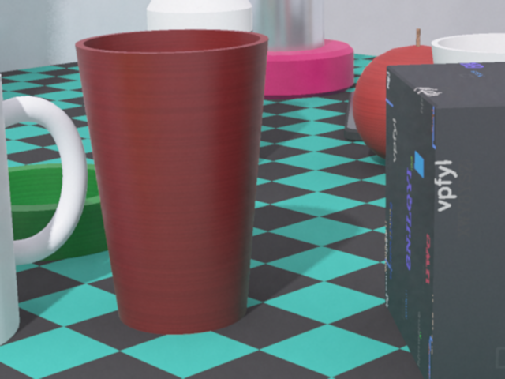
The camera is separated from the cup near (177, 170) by 42.8 centimetres.
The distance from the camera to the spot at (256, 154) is 45.0 centimetres.
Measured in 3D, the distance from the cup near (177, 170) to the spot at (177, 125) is 1.7 centimetres.
